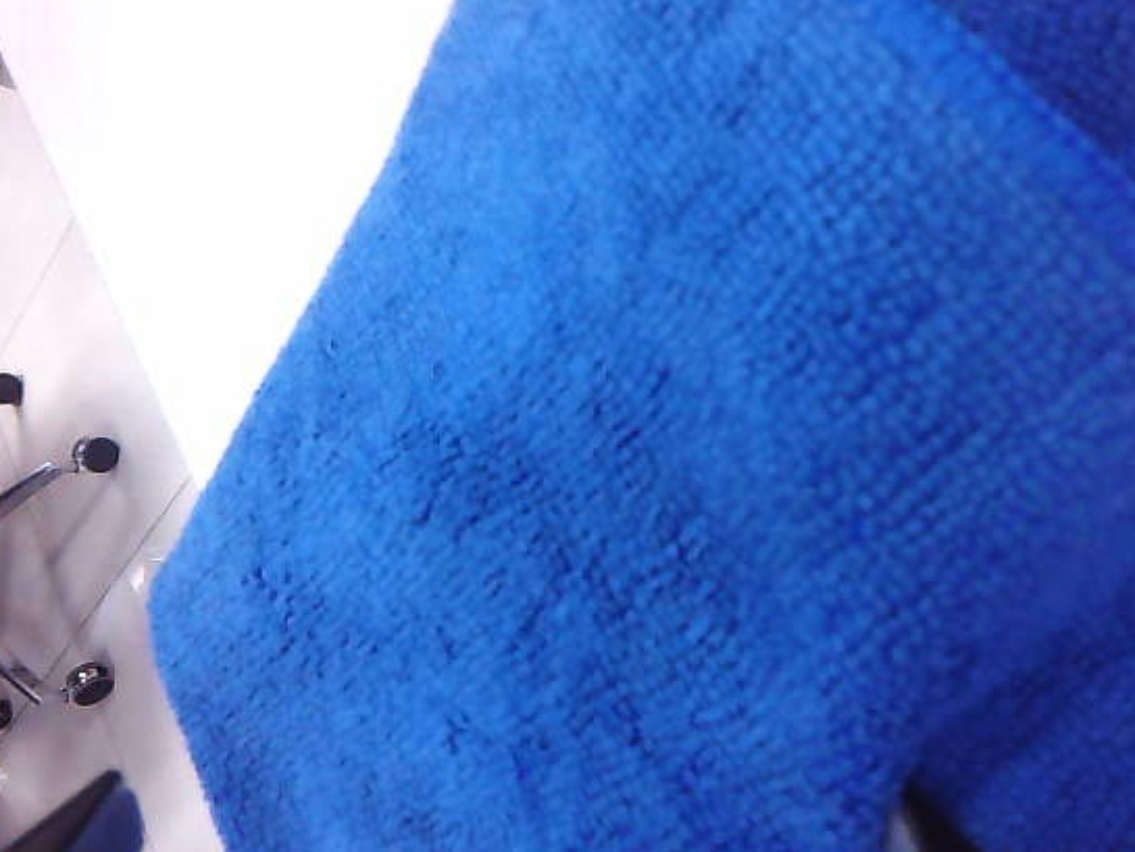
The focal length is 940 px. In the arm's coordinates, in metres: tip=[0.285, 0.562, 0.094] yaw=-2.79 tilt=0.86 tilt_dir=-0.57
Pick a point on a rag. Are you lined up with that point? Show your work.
Rag: pixel (702, 480)
Where the gripper would land if it went straight down: (612, 741)
Gap right in the image ~ 0.014 m
Gap up in the image ~ 0.031 m
Image right, in the arm's axes = (cos(yaw), sin(yaw)) = (cos(-2.79), sin(-2.79)) = (-0.939, -0.344)
Image up, in the arm's axes = (-sin(yaw), cos(yaw)) = (0.344, -0.939)
Move = gap right * image right + gap up * image up = 0.014 * (-0.939, -0.344) + 0.031 * (0.344, -0.939) = (-0.002, -0.034) m
Goal = tip + move = (0.285, 0.562) + (-0.002, -0.034) = (0.283, 0.528) m
Distance to move = sqrt((-0.002)**2 + (-0.034)**2) = 0.034 m
Lined up (within 0.02 m)? 0.034 >= 0.02, so no
